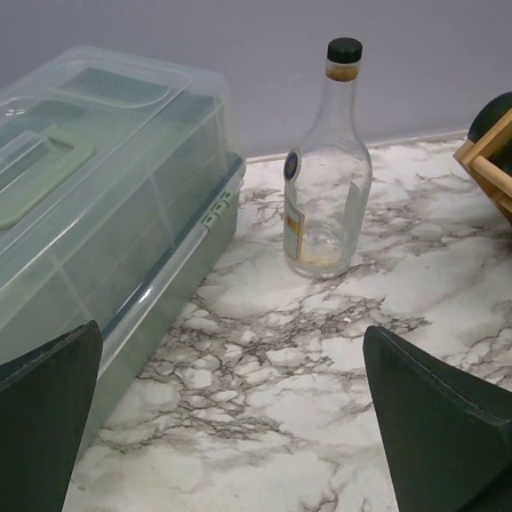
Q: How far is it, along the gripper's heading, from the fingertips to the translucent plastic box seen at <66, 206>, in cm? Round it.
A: 16 centimetres
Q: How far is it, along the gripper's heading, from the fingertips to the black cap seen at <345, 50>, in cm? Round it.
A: 29 centimetres
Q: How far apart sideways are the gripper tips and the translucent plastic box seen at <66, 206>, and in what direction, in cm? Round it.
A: left 12 centimetres
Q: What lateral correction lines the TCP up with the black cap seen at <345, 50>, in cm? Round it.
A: right 8 centimetres
